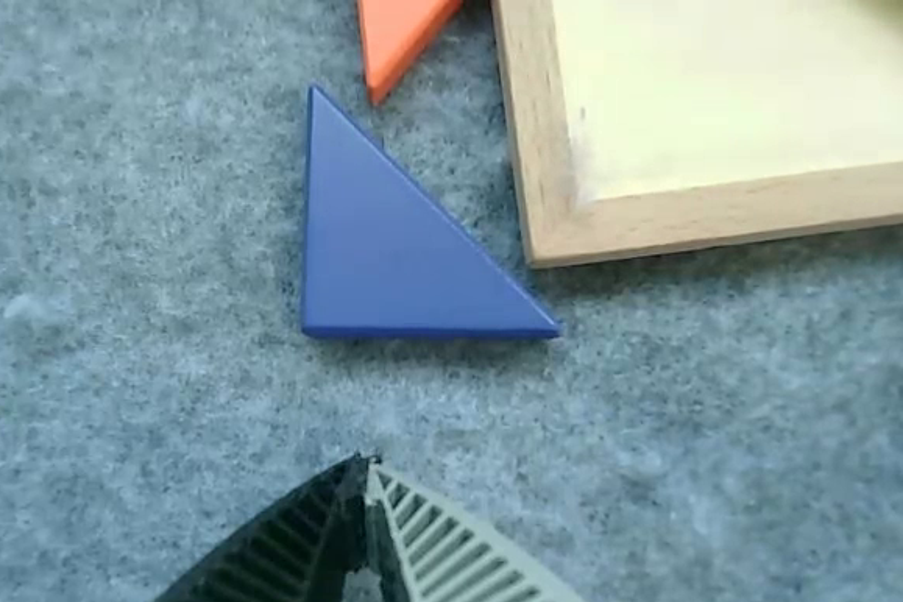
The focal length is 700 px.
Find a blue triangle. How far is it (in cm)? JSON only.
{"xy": [392, 265], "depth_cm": 12.8}
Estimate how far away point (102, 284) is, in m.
0.139
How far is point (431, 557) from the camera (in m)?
0.098
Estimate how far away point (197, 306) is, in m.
0.138
